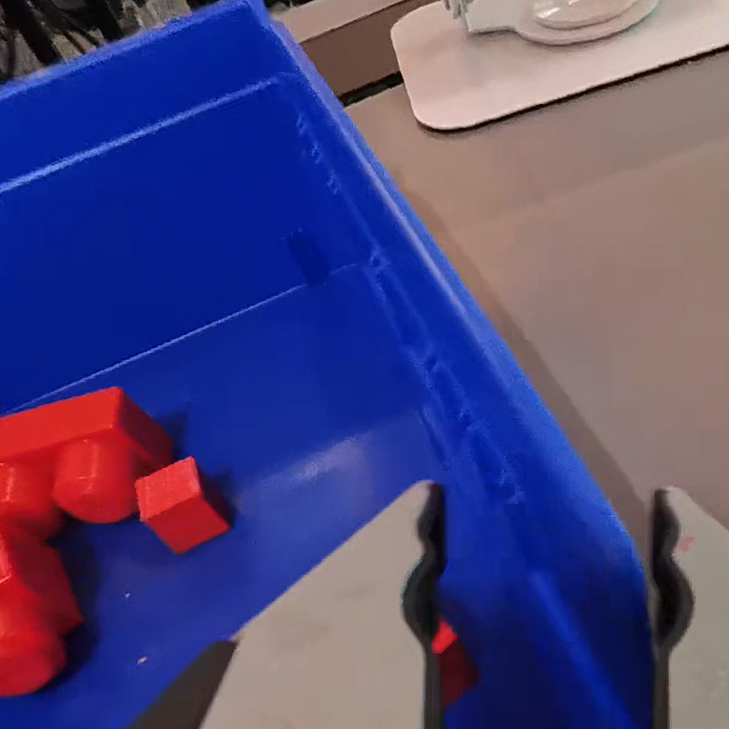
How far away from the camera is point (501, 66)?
1.517ft

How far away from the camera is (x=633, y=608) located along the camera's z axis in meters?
0.10

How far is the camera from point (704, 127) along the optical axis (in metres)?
0.36

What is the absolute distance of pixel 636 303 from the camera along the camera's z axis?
28.7 centimetres

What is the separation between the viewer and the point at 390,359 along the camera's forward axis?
12.08 inches

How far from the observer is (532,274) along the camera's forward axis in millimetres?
322
